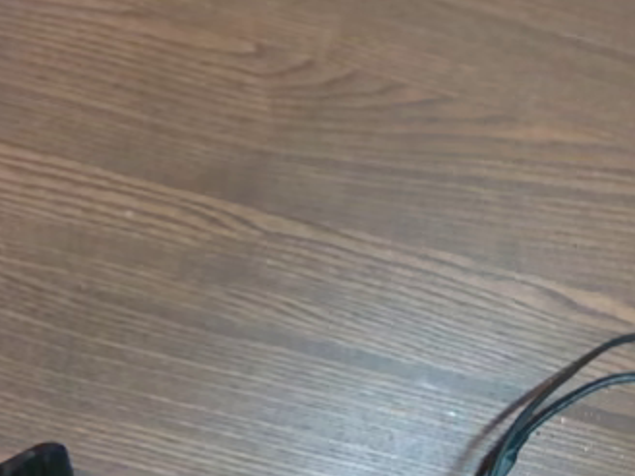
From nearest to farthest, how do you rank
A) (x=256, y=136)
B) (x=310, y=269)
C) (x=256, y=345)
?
(x=256, y=345), (x=310, y=269), (x=256, y=136)

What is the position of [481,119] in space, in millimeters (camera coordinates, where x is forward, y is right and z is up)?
(429, 114, 82)

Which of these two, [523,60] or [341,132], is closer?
[341,132]

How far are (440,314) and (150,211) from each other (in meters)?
0.178

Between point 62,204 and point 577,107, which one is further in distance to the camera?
point 577,107

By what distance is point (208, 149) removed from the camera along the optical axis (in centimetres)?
40.0

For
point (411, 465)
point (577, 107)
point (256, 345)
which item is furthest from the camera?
point (577, 107)

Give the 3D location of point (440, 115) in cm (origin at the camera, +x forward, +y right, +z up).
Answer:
(42.7, 8.5, 8.4)

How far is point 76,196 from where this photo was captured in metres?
0.379

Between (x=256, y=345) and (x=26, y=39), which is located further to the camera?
(x=26, y=39)

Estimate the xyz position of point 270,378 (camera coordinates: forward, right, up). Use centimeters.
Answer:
(34.0, -2.4, -7.5)

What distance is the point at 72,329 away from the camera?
1.129 ft

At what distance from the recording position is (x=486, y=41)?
18.15 inches

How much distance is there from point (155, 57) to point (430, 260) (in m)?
0.222

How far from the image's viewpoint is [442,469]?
0.324m

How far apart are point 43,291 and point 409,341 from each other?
7.84 inches

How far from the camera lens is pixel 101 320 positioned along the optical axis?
348 mm

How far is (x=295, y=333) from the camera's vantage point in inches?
13.85

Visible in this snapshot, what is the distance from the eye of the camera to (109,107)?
408 mm

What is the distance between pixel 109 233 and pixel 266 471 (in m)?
0.159

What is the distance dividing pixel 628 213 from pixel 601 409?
13.9cm

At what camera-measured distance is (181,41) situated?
0.435 meters

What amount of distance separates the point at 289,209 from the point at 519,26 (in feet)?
0.788
